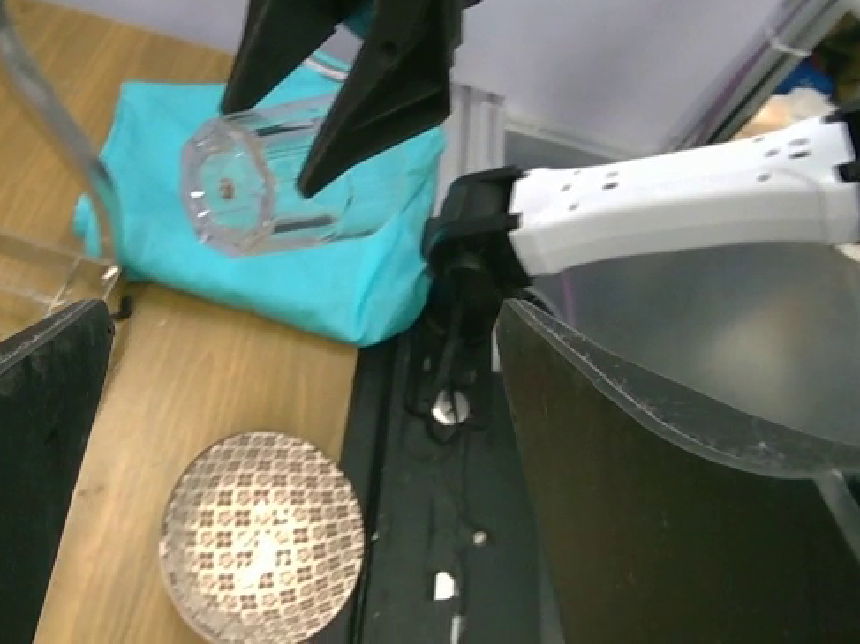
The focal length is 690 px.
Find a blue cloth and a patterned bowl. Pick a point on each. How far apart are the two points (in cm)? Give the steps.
Blue cloth: at (355, 292), depth ≈ 56.6 cm
Patterned bowl: at (262, 546), depth ≈ 43.0 cm
Gap in the image plane ≈ 16.0 cm
Depth gap = 56.6 - 43.0 = 13.6 cm
Straight-line distance = sqrt(gap in the image plane^2 + depth gap^2) = sqrt(16.0^2 + 13.6^2) = 21.0 cm
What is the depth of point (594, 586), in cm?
9.7
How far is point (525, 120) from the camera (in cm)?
78.3
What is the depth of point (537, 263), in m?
0.48
